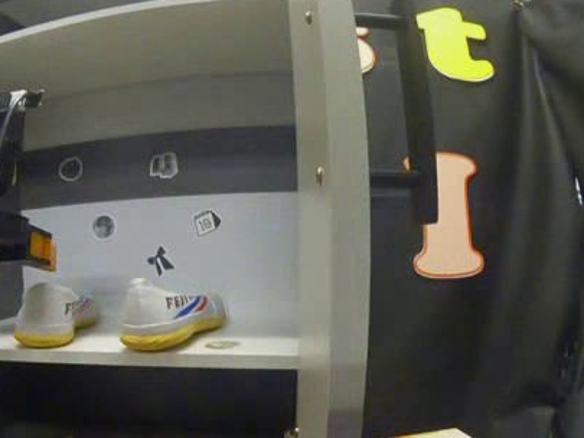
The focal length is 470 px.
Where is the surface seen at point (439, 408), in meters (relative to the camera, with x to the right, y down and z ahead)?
(0.344, 0.458, 0.923)

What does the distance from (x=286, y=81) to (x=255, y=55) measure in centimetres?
9.4

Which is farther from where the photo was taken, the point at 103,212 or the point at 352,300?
the point at 103,212

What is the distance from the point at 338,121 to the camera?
173 millimetres

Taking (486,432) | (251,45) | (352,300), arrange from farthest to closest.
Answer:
(486,432)
(251,45)
(352,300)

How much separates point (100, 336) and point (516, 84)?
1.118 meters

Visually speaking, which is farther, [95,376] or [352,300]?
[95,376]

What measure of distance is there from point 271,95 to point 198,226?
27.3 centimetres

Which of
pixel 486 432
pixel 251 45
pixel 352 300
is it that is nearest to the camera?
pixel 352 300

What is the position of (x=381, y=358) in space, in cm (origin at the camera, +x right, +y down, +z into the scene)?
(19.6, 32.7, 93.6)

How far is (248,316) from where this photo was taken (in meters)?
0.682

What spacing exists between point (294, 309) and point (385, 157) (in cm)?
47.6

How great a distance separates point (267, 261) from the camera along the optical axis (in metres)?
0.714

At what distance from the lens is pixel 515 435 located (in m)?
0.876

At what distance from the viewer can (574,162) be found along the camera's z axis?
92.6cm

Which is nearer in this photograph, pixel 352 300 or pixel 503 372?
pixel 352 300

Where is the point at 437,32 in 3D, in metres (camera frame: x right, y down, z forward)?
(0.373, -0.571, 1.068)

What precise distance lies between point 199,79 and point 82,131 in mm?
218

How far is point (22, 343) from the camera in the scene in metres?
0.422

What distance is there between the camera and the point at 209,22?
1.784 ft

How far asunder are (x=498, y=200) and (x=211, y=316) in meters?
0.751

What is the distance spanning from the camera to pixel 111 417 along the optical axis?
0.653 metres

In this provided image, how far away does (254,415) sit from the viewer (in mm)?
668
